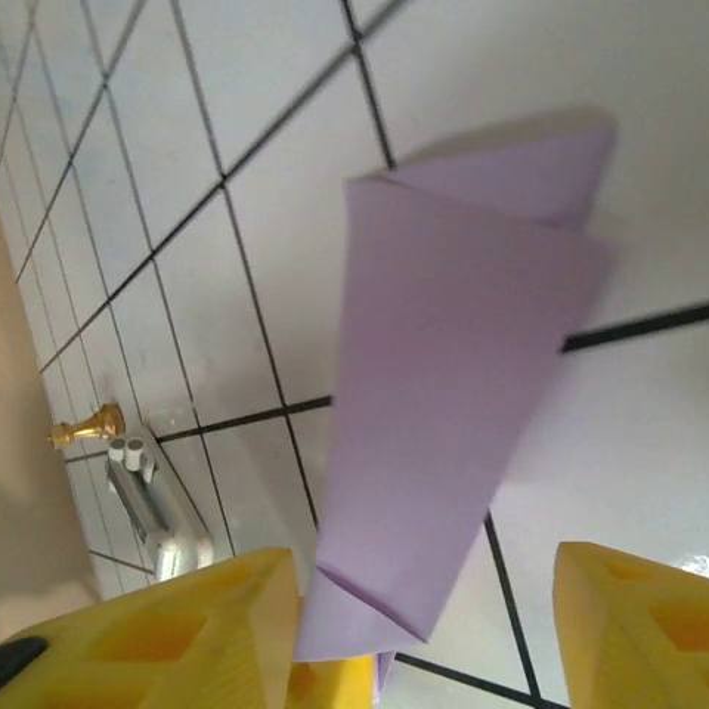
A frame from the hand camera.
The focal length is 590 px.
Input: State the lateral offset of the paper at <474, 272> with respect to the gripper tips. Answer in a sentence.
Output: For the fingers to line up with the paper at <474, 272>, the hand should shift 1.5 centimeters to the right.
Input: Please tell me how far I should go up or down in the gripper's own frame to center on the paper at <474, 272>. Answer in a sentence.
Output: The up/down offset of the paper at <474, 272> from the tool axis, in the gripper's frame, is 2.4 centimeters up.
